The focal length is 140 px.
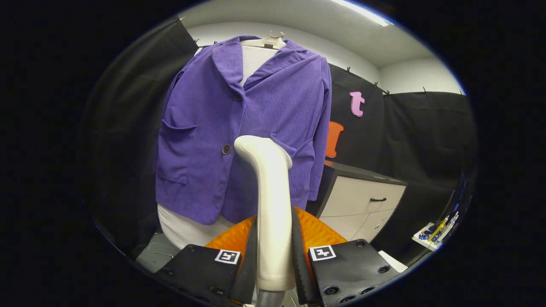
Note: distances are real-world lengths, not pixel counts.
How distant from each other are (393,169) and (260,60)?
1383 mm

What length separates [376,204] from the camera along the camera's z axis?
453mm

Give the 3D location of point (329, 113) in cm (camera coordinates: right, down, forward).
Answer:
(14.3, -14.4, 34.9)

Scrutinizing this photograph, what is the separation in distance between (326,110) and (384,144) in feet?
3.924

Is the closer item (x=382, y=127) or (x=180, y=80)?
(x=180, y=80)

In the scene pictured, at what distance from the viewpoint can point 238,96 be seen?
24.8cm

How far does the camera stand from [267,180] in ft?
0.444

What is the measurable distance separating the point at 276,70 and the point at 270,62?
0.116 feet

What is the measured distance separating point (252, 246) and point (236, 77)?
0.331 meters

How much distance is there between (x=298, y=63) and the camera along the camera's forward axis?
28.3 centimetres

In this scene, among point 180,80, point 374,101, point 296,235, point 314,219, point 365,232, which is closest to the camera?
point 296,235

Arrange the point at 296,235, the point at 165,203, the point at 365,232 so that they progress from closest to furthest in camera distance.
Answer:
the point at 296,235 → the point at 165,203 → the point at 365,232

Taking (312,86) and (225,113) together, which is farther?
(312,86)

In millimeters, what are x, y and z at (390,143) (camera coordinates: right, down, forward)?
(1106, -179, 1033)

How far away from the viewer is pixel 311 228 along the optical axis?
0.326 ft

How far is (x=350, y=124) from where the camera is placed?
102.1 cm

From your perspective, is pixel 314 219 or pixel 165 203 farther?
pixel 165 203

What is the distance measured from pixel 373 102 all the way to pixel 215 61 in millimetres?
1427

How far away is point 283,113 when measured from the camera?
0.922 feet

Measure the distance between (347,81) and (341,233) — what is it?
1340mm

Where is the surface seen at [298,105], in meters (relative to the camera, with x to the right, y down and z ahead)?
(0.047, -0.137, 0.288)

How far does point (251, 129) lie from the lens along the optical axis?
0.860 ft

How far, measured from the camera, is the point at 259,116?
26.5cm
